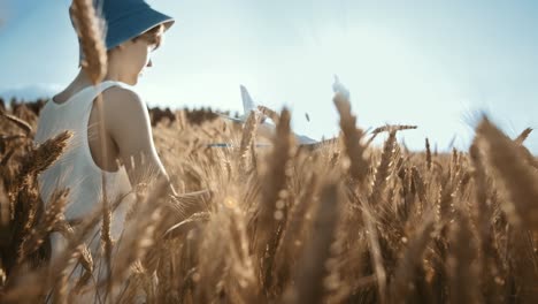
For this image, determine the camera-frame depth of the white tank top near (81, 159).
The white tank top near (81, 159) is at a depth of 6.5 ft.
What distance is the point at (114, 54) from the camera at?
Along the camera's viewing axis, the point at (114, 54) is 7.0 ft out.
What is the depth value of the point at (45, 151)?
The distance from the camera to the point at (45, 151) is 4.6 ft.
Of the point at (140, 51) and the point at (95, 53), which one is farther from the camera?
Comparing the point at (95, 53) with the point at (140, 51), the object at greater depth is the point at (140, 51).
